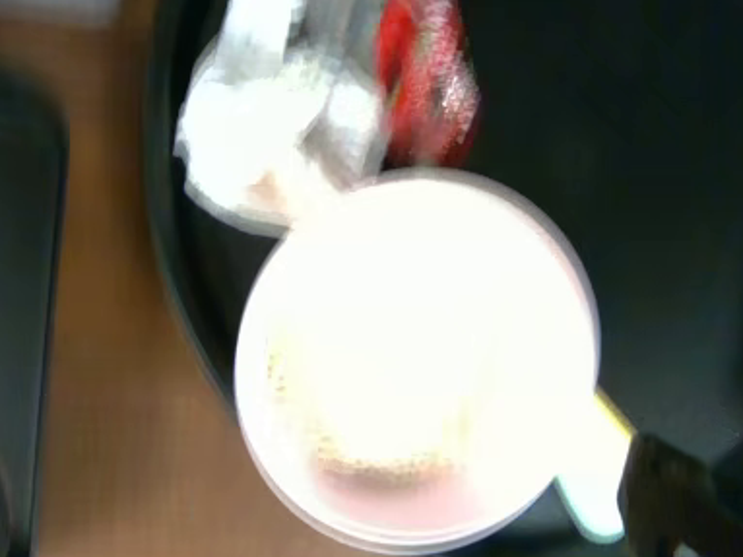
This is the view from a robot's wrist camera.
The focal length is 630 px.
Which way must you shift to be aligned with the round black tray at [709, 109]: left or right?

right

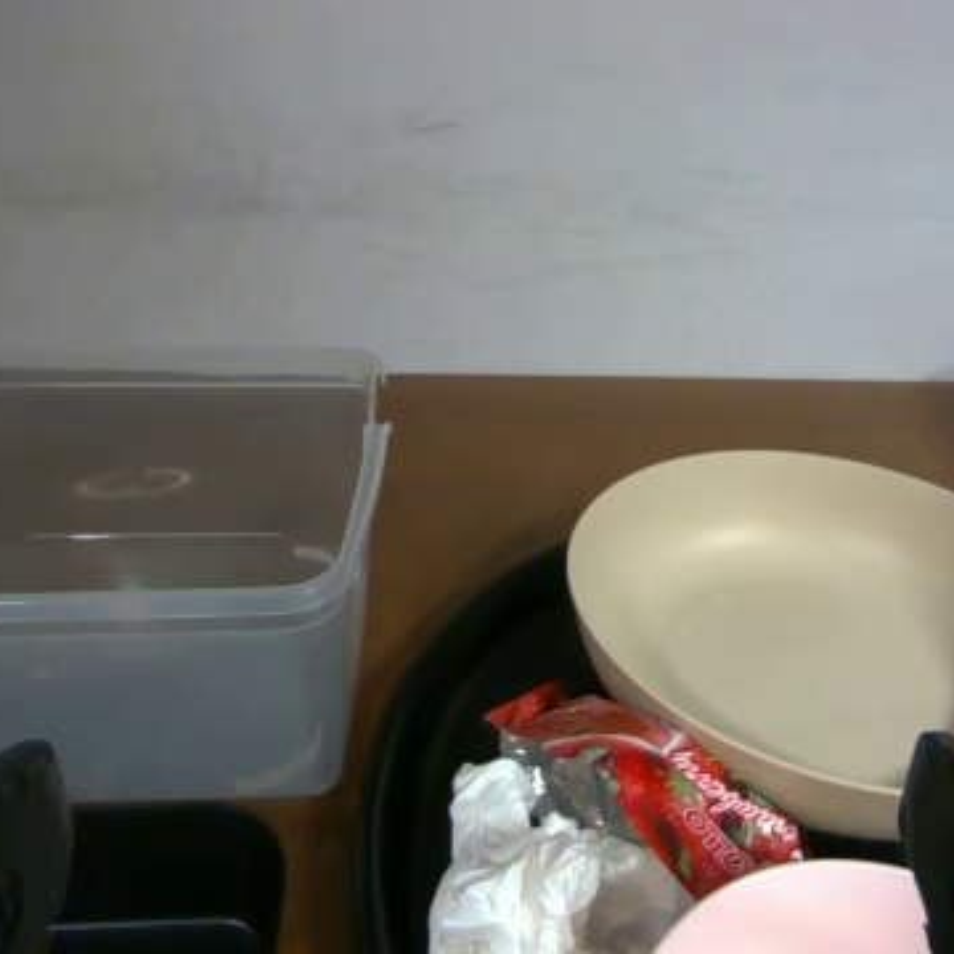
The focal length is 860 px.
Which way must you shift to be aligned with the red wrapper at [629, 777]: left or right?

right

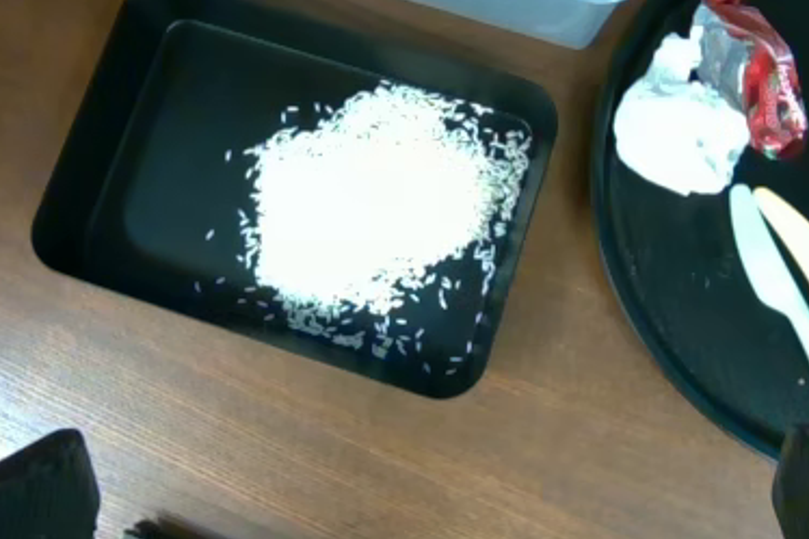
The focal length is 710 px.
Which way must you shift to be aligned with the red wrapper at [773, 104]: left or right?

right

